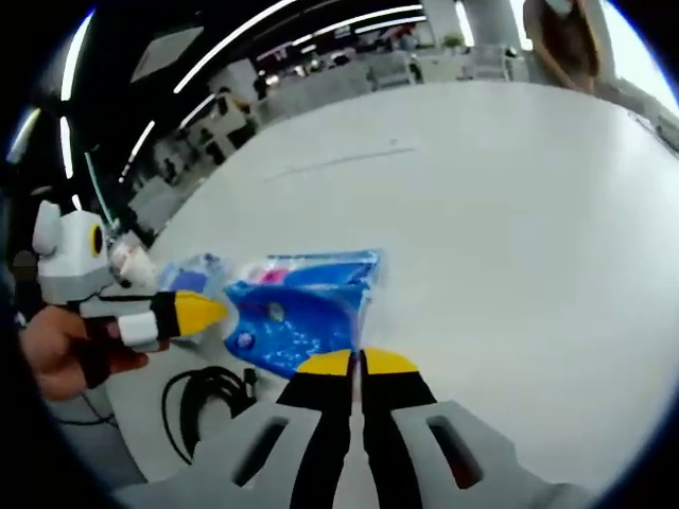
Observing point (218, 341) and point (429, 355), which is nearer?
point (429, 355)

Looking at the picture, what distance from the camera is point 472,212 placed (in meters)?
0.178

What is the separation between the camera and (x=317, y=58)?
7.907ft

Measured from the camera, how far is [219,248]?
11.55 inches

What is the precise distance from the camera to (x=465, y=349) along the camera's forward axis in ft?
0.366

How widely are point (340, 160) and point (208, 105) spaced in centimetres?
431.6

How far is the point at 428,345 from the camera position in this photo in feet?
0.403

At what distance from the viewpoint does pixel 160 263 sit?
0.374 meters

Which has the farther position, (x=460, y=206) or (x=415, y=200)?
(x=415, y=200)

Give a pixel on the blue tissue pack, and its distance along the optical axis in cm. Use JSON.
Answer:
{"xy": [302, 313], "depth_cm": 14.8}

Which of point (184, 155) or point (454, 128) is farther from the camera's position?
point (184, 155)

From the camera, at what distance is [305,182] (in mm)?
324

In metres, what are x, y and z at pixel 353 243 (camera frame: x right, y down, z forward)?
(0.004, -0.006, 0.203)

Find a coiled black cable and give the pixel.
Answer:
(207, 398)

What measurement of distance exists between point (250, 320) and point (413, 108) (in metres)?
0.520

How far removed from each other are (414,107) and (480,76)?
272.8 cm

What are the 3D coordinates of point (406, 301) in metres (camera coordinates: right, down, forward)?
(0.040, 0.036, 0.148)

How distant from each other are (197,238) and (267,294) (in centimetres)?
31.0

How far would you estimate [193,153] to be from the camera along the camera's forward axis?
310.6cm
